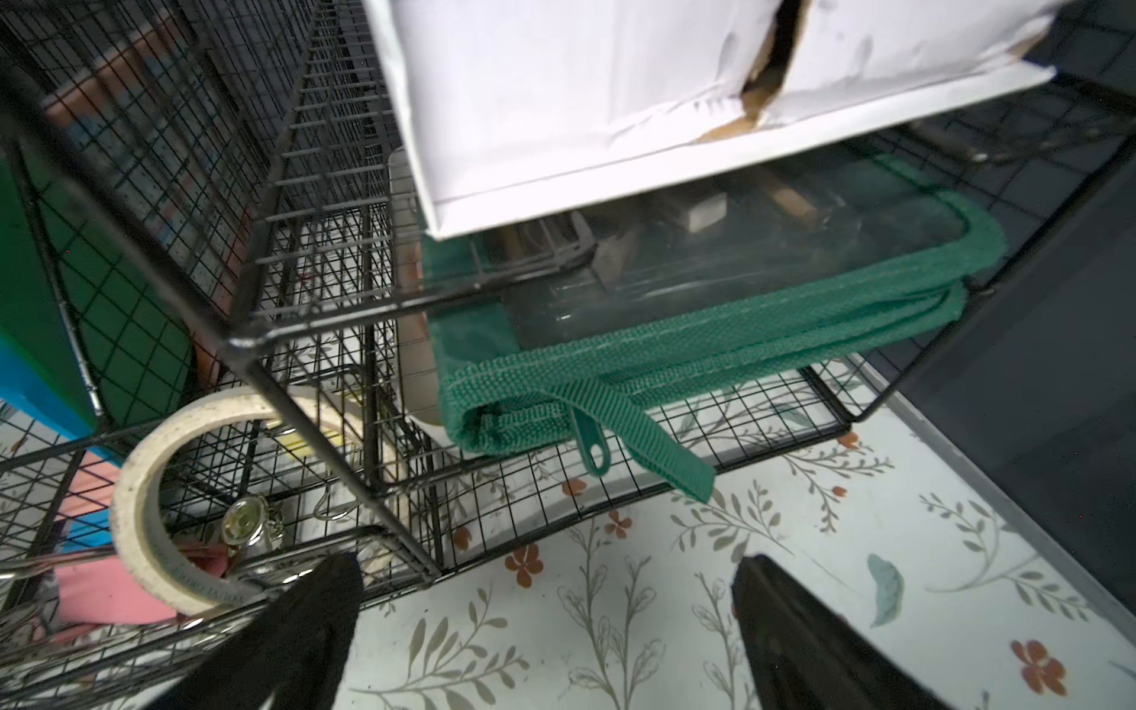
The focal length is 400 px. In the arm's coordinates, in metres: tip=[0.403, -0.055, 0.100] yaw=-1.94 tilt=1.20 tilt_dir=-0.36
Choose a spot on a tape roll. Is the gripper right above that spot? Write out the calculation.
Tape roll: pixel (167, 575)
Where the gripper would land: (562, 641)
Offset right in the picture ≈ -0.135 m
Offset up in the picture ≈ 0.010 m
Picture right, in the arm's axes = (cos(yaw), sin(yaw)) = (cos(-1.94), sin(-1.94)) = (-0.361, -0.933)
Picture up, in the arm's axes = (-sin(yaw), cos(yaw)) = (0.933, -0.361)
Move = offset right * picture right + offset up * picture up = -0.135 * (-0.361, -0.933) + 0.010 * (0.933, -0.361) = (0.058, 0.122) m
New position = tip + move = (0.403, -0.055) + (0.058, 0.122) = (0.461, 0.067) m
Distance to move = sqrt(0.058^2 + 0.122^2) = 0.135 m
Lined up (within 0.02 m)? 0.135 >= 0.02, so no
